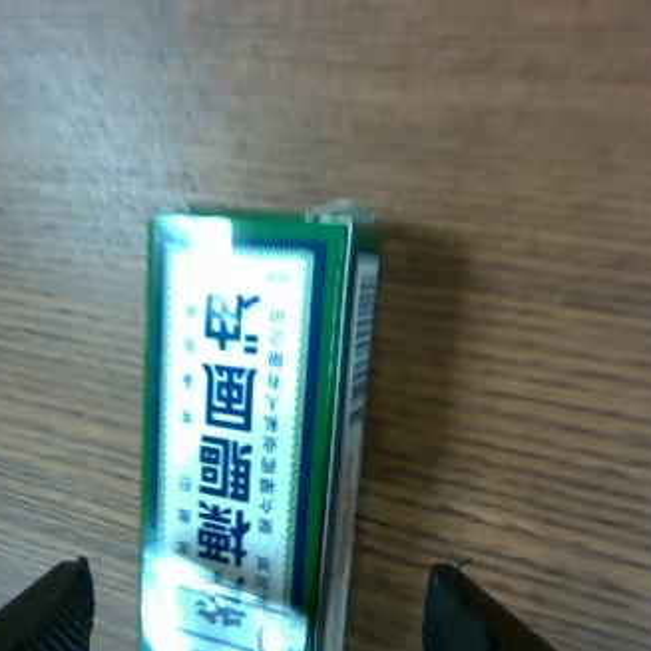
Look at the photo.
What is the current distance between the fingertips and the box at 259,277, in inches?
1.8 in.
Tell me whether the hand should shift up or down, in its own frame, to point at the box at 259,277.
Up.
